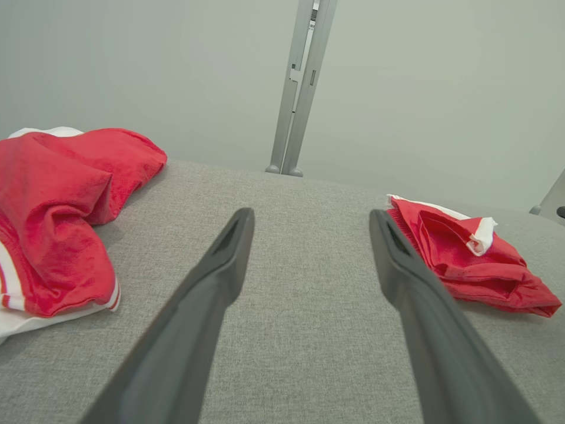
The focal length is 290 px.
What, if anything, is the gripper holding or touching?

The gripper is open and isn't holding anything.

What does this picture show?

Two open gripper fingers reach over a grey fabric-like surface with a crumpled red and white cloth item on each side, in front of a pale wall with a metal post.

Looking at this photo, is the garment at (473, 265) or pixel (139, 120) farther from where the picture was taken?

pixel (139, 120)

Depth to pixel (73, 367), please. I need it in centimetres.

about 18.4 cm

